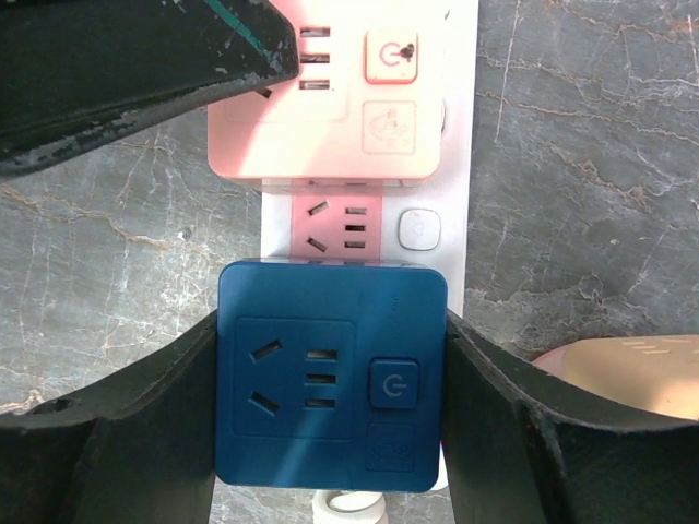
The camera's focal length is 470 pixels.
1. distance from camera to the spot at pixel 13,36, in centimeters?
7 centimeters from the camera.
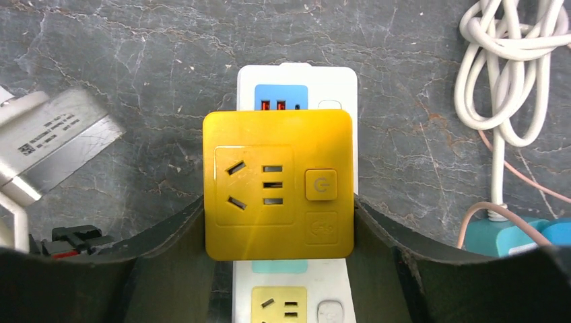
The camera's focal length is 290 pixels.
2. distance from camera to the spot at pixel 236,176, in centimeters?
12 centimeters from the camera.
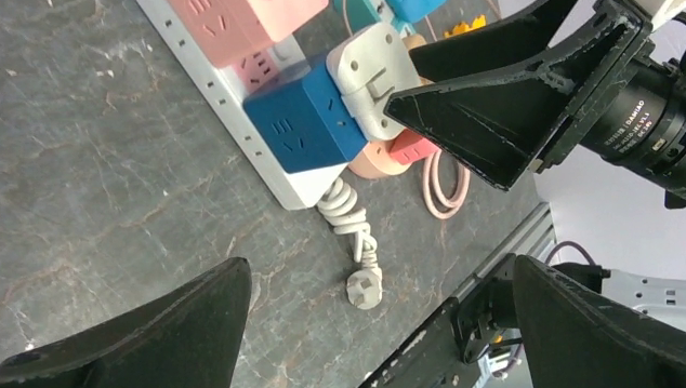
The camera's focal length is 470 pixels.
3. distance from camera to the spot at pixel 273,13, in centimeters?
26 centimeters from the camera.
